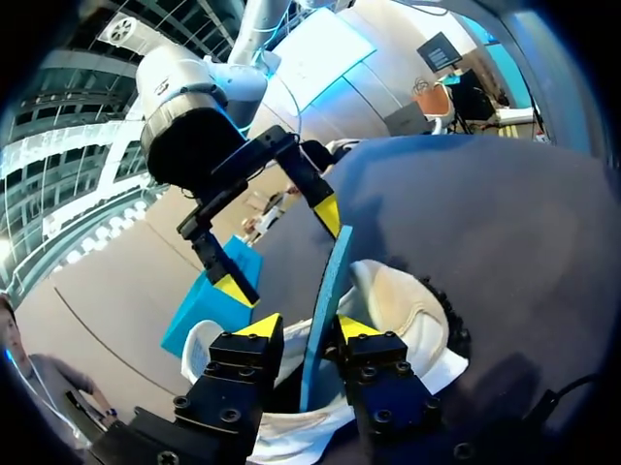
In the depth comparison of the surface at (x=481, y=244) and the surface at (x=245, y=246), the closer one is the surface at (x=481, y=244).
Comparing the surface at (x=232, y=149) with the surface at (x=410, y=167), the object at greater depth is the surface at (x=410, y=167).
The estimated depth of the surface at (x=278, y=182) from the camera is 229 centimetres.
